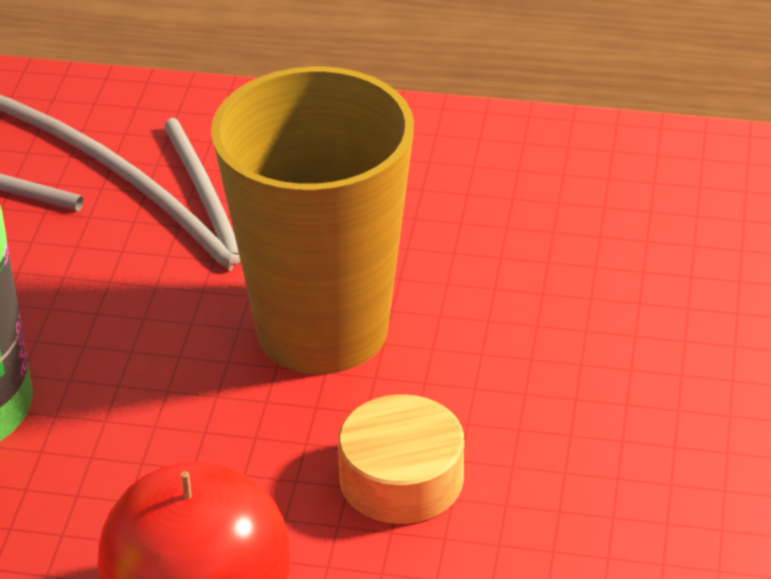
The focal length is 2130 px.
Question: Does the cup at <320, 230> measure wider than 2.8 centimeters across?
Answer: Yes

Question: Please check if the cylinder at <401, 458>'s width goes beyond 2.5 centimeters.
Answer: Yes

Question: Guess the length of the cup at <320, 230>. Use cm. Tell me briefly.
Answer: around 11.2 centimeters

